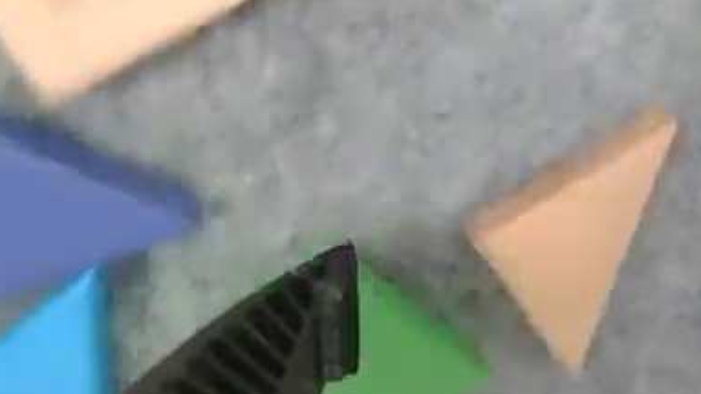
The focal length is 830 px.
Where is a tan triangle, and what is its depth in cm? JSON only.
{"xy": [573, 226], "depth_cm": 13.7}
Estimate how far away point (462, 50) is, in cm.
12.8
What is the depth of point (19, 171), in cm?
11.9
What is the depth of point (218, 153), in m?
0.131
